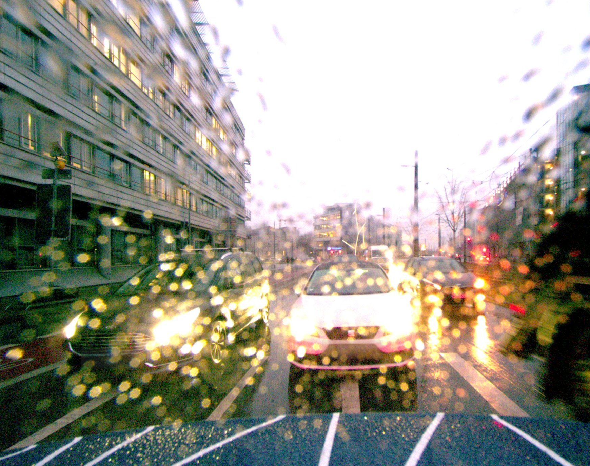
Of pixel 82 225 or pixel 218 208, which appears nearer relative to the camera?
pixel 82 225

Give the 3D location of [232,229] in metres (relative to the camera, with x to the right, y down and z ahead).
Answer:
(-5.54, -0.14, 29.48)

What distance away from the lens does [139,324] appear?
396cm

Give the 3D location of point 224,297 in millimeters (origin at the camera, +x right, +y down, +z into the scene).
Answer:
(-1129, 1076, 5231)

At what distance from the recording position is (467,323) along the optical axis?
21.5 feet

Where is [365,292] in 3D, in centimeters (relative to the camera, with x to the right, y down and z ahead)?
(131, 111, 546)

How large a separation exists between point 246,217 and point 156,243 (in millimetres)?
26676

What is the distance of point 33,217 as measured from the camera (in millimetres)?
15038

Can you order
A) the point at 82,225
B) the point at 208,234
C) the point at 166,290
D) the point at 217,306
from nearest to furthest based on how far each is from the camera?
the point at 217,306
the point at 166,290
the point at 82,225
the point at 208,234

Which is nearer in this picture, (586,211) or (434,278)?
(586,211)

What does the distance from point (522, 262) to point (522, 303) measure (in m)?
0.40

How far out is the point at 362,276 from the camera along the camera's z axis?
522 cm

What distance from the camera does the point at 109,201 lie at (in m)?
18.1

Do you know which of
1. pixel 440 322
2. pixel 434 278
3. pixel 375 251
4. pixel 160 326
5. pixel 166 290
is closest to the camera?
pixel 160 326

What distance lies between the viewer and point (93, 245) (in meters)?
18.8

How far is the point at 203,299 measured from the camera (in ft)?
15.6

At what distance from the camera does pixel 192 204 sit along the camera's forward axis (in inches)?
1153

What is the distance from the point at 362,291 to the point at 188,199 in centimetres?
2596

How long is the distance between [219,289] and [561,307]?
4.56 metres

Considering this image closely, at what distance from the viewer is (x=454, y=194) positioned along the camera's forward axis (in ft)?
51.1

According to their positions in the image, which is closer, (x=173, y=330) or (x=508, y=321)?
(x=508, y=321)

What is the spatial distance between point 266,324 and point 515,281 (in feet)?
18.5

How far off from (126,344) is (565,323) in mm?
4344
